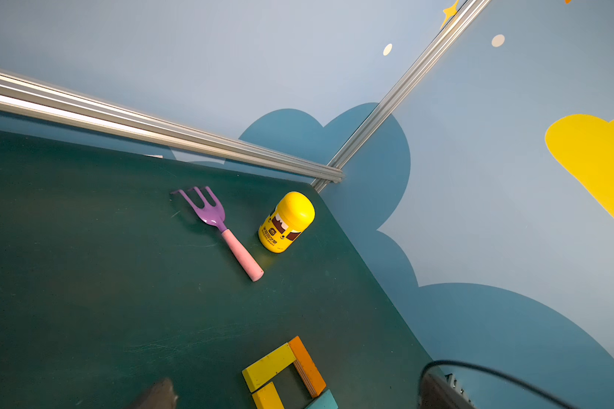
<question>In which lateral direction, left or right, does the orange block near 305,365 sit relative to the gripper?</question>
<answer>right</answer>
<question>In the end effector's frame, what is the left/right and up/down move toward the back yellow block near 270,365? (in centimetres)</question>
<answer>left: 3.8 centimetres, down: 22.5 centimetres</answer>
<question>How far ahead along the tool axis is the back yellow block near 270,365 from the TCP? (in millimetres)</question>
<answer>174 millimetres</answer>
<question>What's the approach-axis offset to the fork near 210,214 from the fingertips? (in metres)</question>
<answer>0.339 metres</answer>
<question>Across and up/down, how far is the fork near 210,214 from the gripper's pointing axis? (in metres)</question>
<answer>left: 0.150 metres, down: 0.078 metres</answer>
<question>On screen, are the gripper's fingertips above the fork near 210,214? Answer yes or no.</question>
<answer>no</answer>
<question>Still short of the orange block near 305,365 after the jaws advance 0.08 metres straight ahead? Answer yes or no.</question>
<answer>yes</answer>
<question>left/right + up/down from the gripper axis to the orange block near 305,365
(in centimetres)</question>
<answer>right: 1.2 centimetres, down: 25.9 centimetres</answer>
